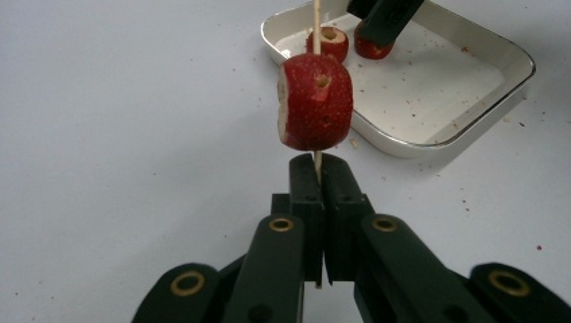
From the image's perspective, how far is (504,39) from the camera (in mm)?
211

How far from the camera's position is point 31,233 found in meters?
0.13

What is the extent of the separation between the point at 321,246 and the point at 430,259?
0.090 ft

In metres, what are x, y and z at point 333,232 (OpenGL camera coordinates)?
(0.012, -0.018, -0.073)

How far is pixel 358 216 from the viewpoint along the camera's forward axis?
72 millimetres

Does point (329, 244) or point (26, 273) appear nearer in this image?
point (329, 244)

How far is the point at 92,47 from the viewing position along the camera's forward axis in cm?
20.8

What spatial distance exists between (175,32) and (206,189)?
0.477ft

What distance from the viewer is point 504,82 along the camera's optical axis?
20.7 centimetres

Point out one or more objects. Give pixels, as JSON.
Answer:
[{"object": "thin wooden skewer", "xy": [317, 20]}]

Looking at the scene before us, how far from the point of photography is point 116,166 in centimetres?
15.0

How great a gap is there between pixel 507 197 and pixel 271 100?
143mm

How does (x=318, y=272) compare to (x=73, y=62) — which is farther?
(x=73, y=62)

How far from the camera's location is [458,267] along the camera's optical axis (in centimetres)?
12.9

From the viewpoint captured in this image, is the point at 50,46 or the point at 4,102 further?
the point at 50,46

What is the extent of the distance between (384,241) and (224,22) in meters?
0.23

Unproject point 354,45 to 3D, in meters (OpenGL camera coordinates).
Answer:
(0.051, 0.086, -0.214)

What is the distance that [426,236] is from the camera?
13.7cm
